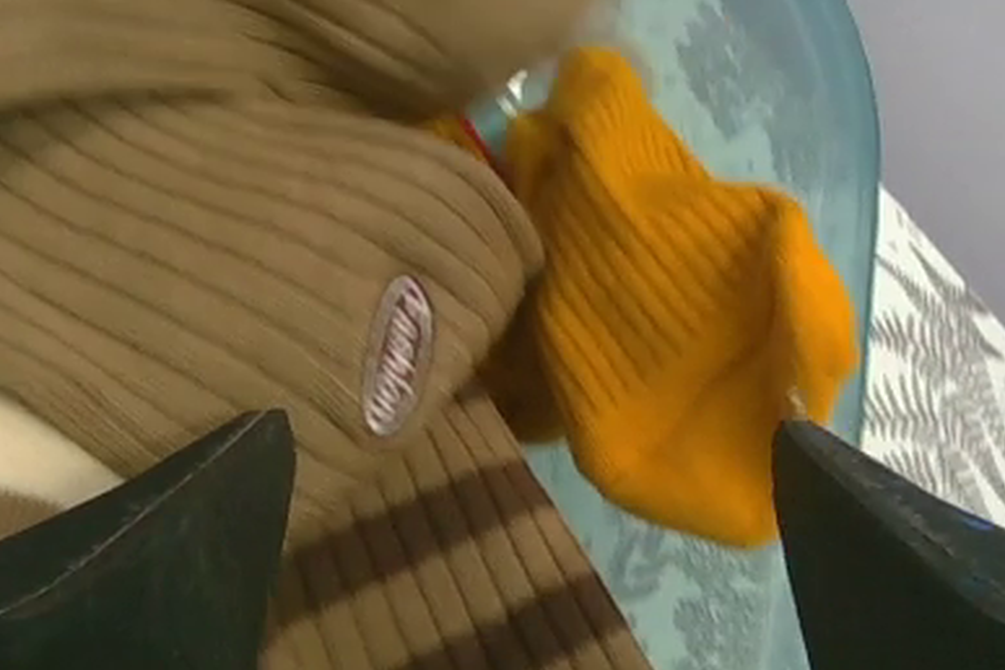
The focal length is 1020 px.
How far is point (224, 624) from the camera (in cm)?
11.9
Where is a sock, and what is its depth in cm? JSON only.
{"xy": [689, 312], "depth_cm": 19.0}
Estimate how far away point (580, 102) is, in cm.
20.9
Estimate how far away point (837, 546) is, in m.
0.11
